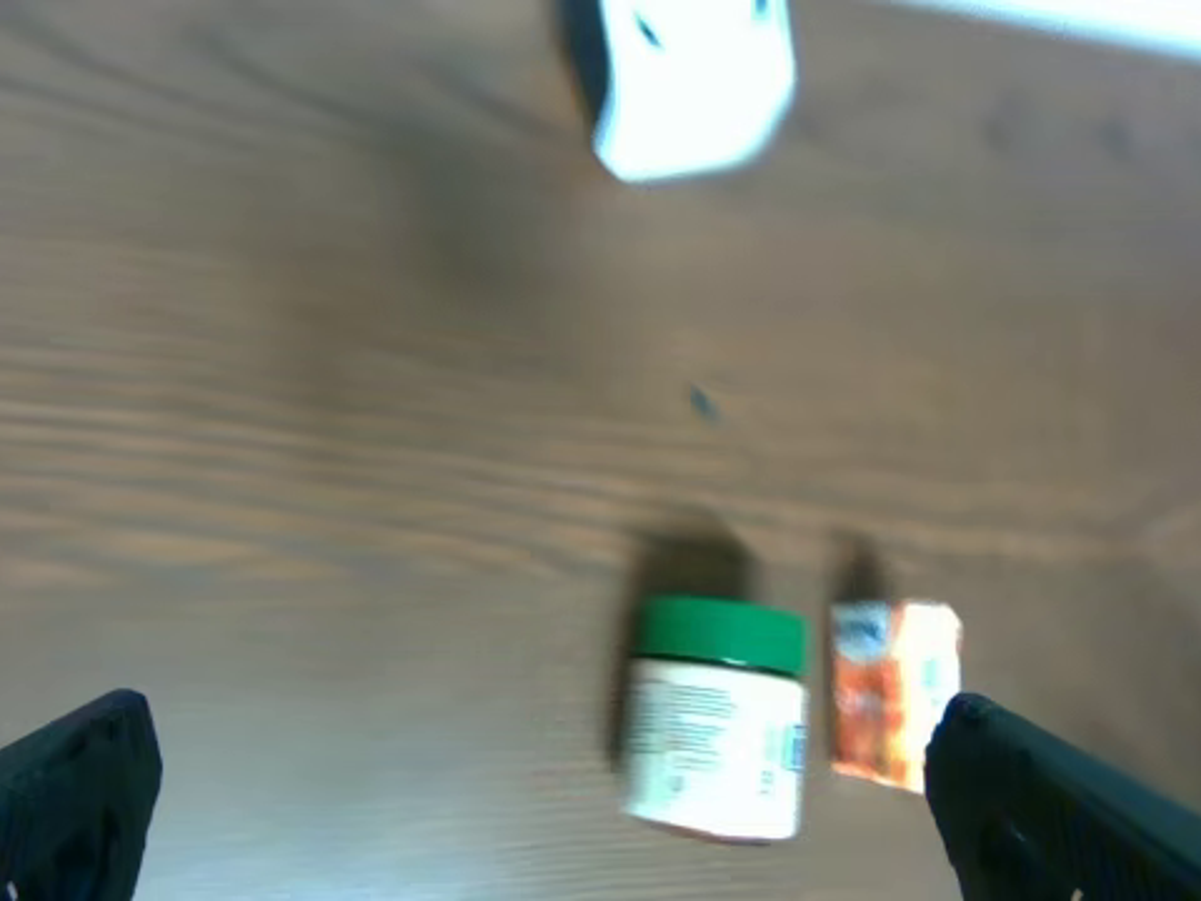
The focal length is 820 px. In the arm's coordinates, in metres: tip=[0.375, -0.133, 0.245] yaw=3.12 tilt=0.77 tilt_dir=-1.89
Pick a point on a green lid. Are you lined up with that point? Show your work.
Green lid: at (711, 629)
Where the gripper would land if lowered vertically: (365, 693)
Gap right in the picture ≈ 0.120 m
Gap up in the picture ≈ 0.025 m
Picture right, in the arm's axes = (cos(yaw), sin(yaw)) = (cos(3.12), sin(3.12)) = (-1.000, 0.022)
Picture up, in the arm's axes = (-sin(yaw), cos(yaw)) = (-0.022, -1.000)
Move = gap right · picture right + gap up · picture up = 0.120 · (-1.000, 0.022) + 0.025 · (-0.022, -1.000) = (-0.121, -0.022) m
Target = tip + move = (0.375, -0.133) + (-0.121, -0.022) = (0.254, -0.155) m
Length of the move = √((-0.121)² + (-0.022)²) = 0.123 m
Lined up (within 0.02 m)? 0.123 ≥ 0.02, so no
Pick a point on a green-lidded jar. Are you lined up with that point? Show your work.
Green-lidded jar: at (716, 729)
Where the gripper would land if lowered vertically: (365, 693)
Gap right in the picture ≈ 0.119 m
Gap up in the picture ≈ -0.011 m
Picture right, in the arm's axes = (cos(yaw), sin(yaw)) = (cos(3.12), sin(3.12)) = (-1.000, 0.022)
Picture up, in the arm's axes = (-sin(yaw), cos(yaw)) = (-0.022, -1.000)
Move = gap right · picture right + gap up · picture up = 0.119 · (-1.000, 0.022) + (-0.011) · (-0.022, -1.000) = (-0.119, 0.014) m
Target = tip + move = (0.375, -0.133) + (-0.119, 0.014) = (0.256, -0.119) m
Length of the move = √((-0.119)² + 0.014²) = 0.120 m
Lined up (within 0.02 m)? 0.120 ≥ 0.02, so no
